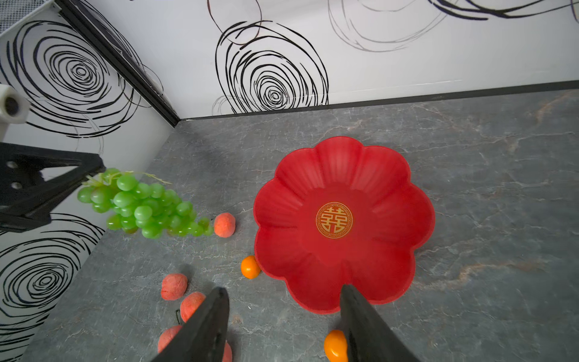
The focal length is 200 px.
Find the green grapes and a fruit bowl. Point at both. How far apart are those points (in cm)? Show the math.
Green grapes: at (147, 207), depth ≈ 23.4 cm
Fruit bowl: at (344, 175), depth ≈ 36.3 cm
Gap in the image plane ≈ 26.9 cm
Depth gap = 36.3 - 23.4 = 12.9 cm
Distance = sqrt(gap in the image plane^2 + depth gap^2) = sqrt(26.9^2 + 12.9^2) = 29.8 cm
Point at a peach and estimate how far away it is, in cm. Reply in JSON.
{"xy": [225, 224], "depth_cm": 37.4}
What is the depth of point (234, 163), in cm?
50.4
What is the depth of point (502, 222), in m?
0.259
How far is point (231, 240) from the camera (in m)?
0.391
